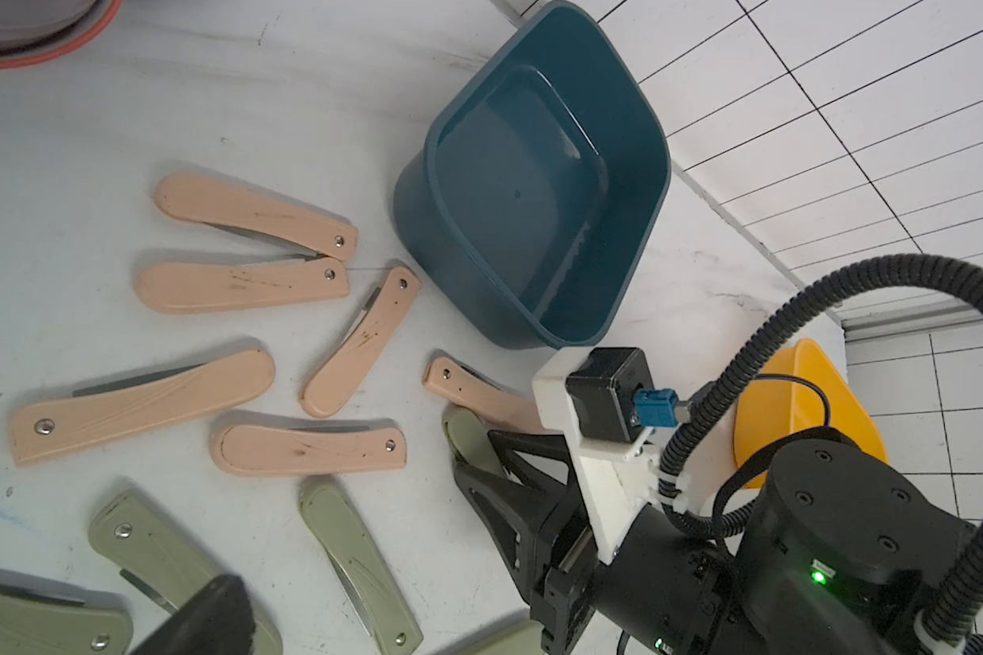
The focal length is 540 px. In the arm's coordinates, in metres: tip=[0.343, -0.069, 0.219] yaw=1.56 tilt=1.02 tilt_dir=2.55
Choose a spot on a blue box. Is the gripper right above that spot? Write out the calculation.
Blue box: pixel (427, 245)
Spot straight below the gripper: (195, 533)
Gap right in the image ≈ 0.091 m
Gap up in the image ≈ 0.144 m
Image right, in the arm's axes = (cos(yaw), sin(yaw)) = (cos(1.56), sin(1.56)) = (0.011, 1.000)
Image up, in the arm's axes = (-sin(yaw), cos(yaw)) = (-1.000, 0.011)
Move = gap right · image right + gap up · image up = 0.091 · (0.011, 1.000) + 0.144 · (-1.000, 0.011) = (-0.143, 0.093) m
New position = tip + move = (0.343, -0.069) + (-0.143, 0.093) = (0.200, 0.024) m
Length of the move = √((-0.143)² + 0.093²) = 0.171 m
Lined up (within 0.02 m)? 0.171 ≥ 0.02, so no
